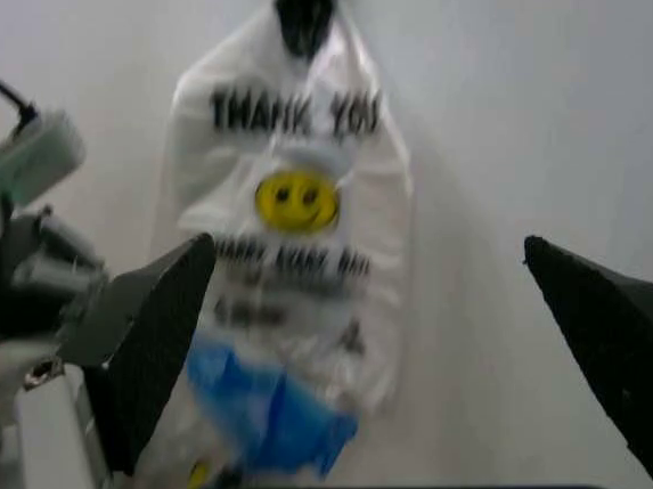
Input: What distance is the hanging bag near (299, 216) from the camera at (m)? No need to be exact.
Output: 0.48 metres
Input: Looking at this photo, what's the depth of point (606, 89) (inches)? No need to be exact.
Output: 16 inches
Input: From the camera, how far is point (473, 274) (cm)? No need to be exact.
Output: 47 centimetres
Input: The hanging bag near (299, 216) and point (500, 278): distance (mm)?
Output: 261 millimetres
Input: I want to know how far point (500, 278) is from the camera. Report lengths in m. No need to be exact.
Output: 0.46 metres
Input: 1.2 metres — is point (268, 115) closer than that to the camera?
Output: yes
